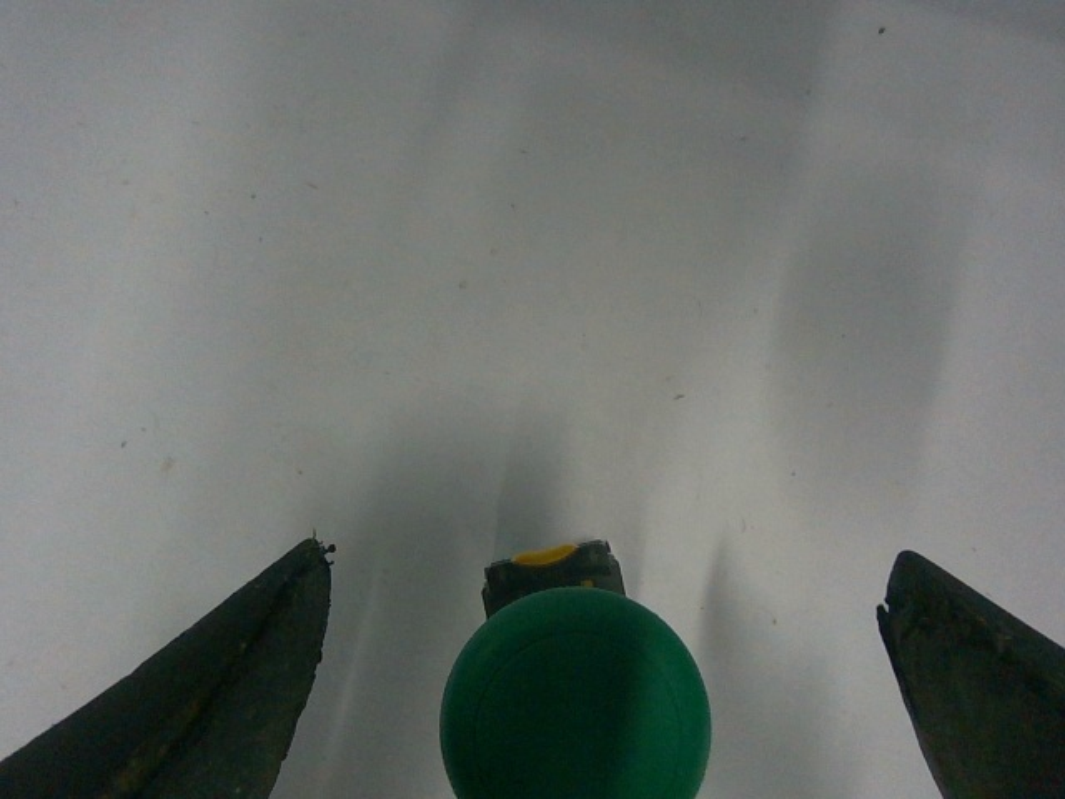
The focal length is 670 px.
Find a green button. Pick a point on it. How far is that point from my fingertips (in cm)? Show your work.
Where the fingertips would meet: at (603, 565), depth ≈ 10.1 cm
Green button: at (574, 701), depth ≈ 8.8 cm
Forward = object depth − fingertip depth = 8.8 − 10.1 = -1.3 cm
Right of the fingertips ≈ -0.5 cm
Down from the fingertips ≈ 1.5 cm
Straight-line distance = √(forward² + right² + down²) = √((-1.3)² + (-0.5)² + 1.5²) = 2.0 cm
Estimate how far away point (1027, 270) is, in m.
0.183
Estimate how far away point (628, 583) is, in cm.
16.9
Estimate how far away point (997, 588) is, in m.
0.172
